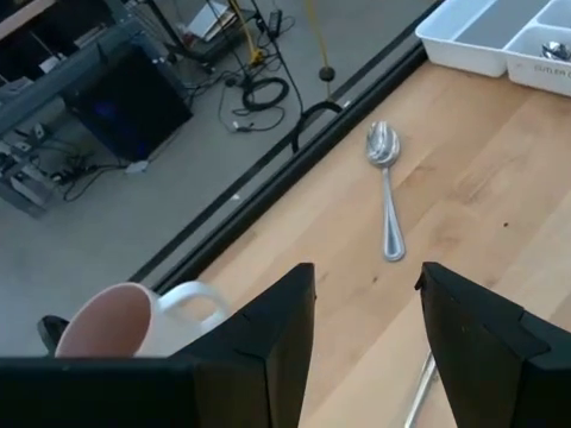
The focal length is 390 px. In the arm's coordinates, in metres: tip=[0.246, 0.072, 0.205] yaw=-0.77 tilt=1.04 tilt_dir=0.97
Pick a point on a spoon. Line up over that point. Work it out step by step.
Spoon: pixel (383, 144)
Where the gripper would land: (433, 425)
Offset right in the image ≈ -0.008 m
Offset up in the image ≈ 0.284 m
Image right, in the arm's axes = (cos(yaw), sin(yaw)) = (cos(-0.77), sin(-0.77)) = (0.718, -0.696)
Image up, in the arm's axes = (-sin(yaw), cos(yaw)) = (0.696, 0.718)
Move = offset right × image right + offset up × image up = -0.008 × (0.718, -0.696) + 0.284 × (0.696, 0.718) = (0.192, 0.209) m
Target = tip + move = (0.246, 0.072) + (0.192, 0.209) = (0.438, 0.281) m
Distance to move = √(0.192² + 0.209²) = 0.284 m
Lined up to begin with (within 0.02 m)? 0.284 ≥ 0.02, so no
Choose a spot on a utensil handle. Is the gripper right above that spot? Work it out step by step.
Utensil handle: pixel (394, 249)
Where the gripper would land: (433, 425)
Offset right in the image ≈ -0.013 m
Offset up in the image ≈ 0.152 m
Image right, in the arm's axes = (cos(yaw), sin(yaw)) = (cos(-0.77), sin(-0.77)) = (0.718, -0.696)
Image up, in the arm's axes = (-sin(yaw), cos(yaw)) = (0.696, 0.718)
Move = offset right × image right + offset up × image up = -0.013 × (0.718, -0.696) + 0.152 × (0.696, 0.718) = (0.096, 0.118) m
Target = tip + move = (0.246, 0.072) + (0.096, 0.118) = (0.342, 0.190) m
Distance to move = √(0.096² + 0.118²) = 0.152 m
Lined up (within 0.02 m)? 0.152 ≥ 0.02, so no
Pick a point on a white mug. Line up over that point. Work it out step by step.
White mug: pixel (125, 326)
Where the gripper would land: (433, 425)
Offset right in the image ≈ -0.259 m
Offset up in the image ≈ 0.086 m
Image right, in the arm's axes = (cos(yaw), sin(yaw)) = (cos(-0.77), sin(-0.77)) = (0.718, -0.696)
Image up, in the arm's axes = (-sin(yaw), cos(yaw)) = (0.696, 0.718)
Move = offset right × image right + offset up × image up = -0.259 × (0.718, -0.696) + 0.086 × (0.696, 0.718) = (-0.126, 0.242) m
Target = tip + move = (0.246, 0.072) + (-0.126, 0.242) = (0.120, 0.314) m
Distance to move = √((-0.126)² + 0.242²) = 0.273 m
Lined up to begin with (within 0.02 m)? 0.273 ≥ 0.02, so no
